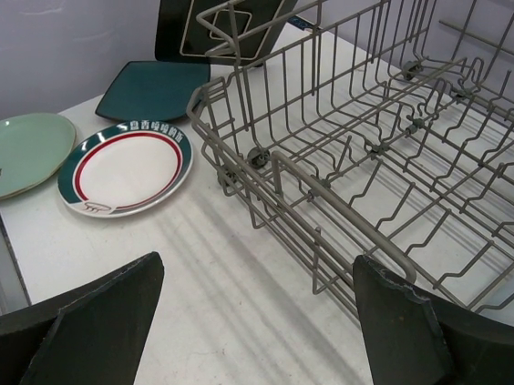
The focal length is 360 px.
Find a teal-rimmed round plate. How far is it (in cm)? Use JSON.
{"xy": [132, 164], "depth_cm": 54.9}
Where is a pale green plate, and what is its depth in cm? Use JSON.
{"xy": [25, 147], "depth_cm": 58.8}
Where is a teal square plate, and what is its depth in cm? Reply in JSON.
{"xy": [150, 90], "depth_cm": 64.2}
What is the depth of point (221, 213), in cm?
49.1
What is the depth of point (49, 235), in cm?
48.6
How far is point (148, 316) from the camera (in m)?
0.133
